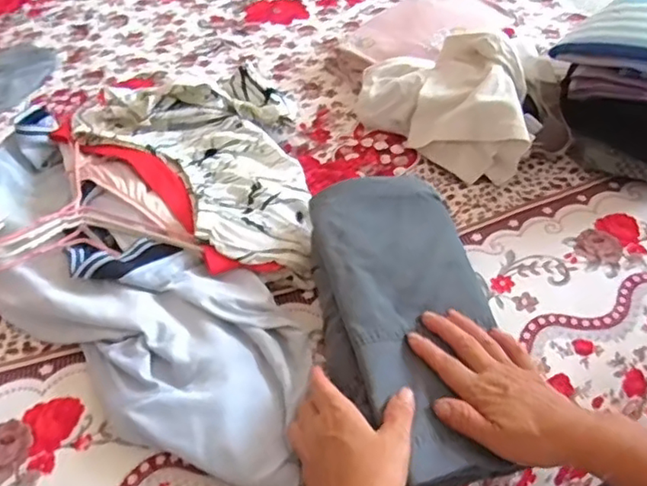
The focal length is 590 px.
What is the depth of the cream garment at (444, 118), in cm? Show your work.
Endpoints: (355, 108), (523, 109)
Physical size ≈ 21.7 cm
Size in pixels = √((523 − 355)² + (109 − 108)²) = 168 px
Depth = focal length × physical size ÷ size in pixels = 590 × 21.7 ÷ 168 = 76.2 cm
